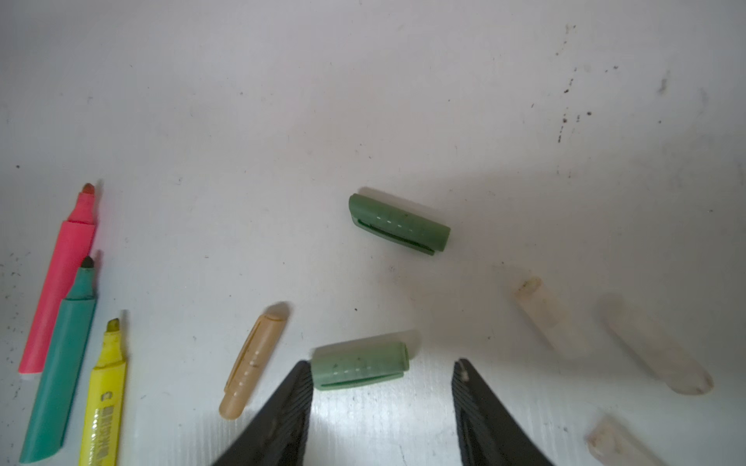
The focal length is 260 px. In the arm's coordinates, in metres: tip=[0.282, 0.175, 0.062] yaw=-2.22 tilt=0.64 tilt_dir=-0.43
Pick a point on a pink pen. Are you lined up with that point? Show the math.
Pink pen: at (79, 227)
Going straight down, the gripper lands at: (392, 343)
Gap right in the image ≈ -0.209 m
Gap up in the image ≈ 0.062 m
Image right, in the arm's axes = (cos(yaw), sin(yaw)) = (cos(-2.22), sin(-2.22)) = (-0.605, -0.797)
Image up, in the arm's axes = (-sin(yaw), cos(yaw)) = (0.797, -0.605)
Move = gap right × image right + gap up × image up = -0.209 × (-0.605, -0.797) + 0.062 × (0.797, -0.605) = (0.176, 0.129) m
Target = tip + move = (0.282, 0.175) + (0.176, 0.129) = (0.458, 0.304) m
Length of the move = √(0.176² + 0.129²) = 0.218 m
Lined up (within 0.02 m)? 0.218 ≥ 0.02, so no
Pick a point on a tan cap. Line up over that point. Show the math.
Tan cap: at (262, 338)
Going straight down, the gripper lands at: (392, 343)
Gap right in the image ≈ -0.072 m
Gap up in the image ≈ 0.001 m
Image right, in the arm's axes = (cos(yaw), sin(yaw)) = (cos(-2.22), sin(-2.22)) = (-0.605, -0.797)
Image up, in the arm's axes = (-sin(yaw), cos(yaw)) = (0.797, -0.605)
Move = gap right × image right + gap up × image up = -0.072 × (-0.605, -0.797) + 0.001 × (0.797, -0.605) = (0.044, 0.057) m
Target = tip + move = (0.282, 0.175) + (0.044, 0.057) = (0.326, 0.232) m
Length of the move = √(0.044² + 0.057²) = 0.072 m
Lined up to begin with (within 0.02 m)? 0.072 ≥ 0.02, so no
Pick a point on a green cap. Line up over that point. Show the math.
Green cap: at (389, 222)
Going straight down, the gripper lands at: (392, 343)
Gap right in the image ≈ 0.000 m
Gap up in the image ≈ 0.060 m
Image right, in the arm's axes = (cos(yaw), sin(yaw)) = (cos(-2.22), sin(-2.22)) = (-0.605, -0.797)
Image up, in the arm's axes = (-sin(yaw), cos(yaw)) = (0.797, -0.605)
Move = gap right × image right + gap up × image up = 0.000 × (-0.605, -0.797) + 0.060 × (0.797, -0.605) = (0.048, -0.036) m
Target = tip + move = (0.282, 0.175) + (0.048, -0.036) = (0.330, 0.139) m
Length of the move = √(0.048² + (-0.036)²) = 0.060 m
Lined up to begin with (within 0.02 m)? 0.060 ≥ 0.02, so no
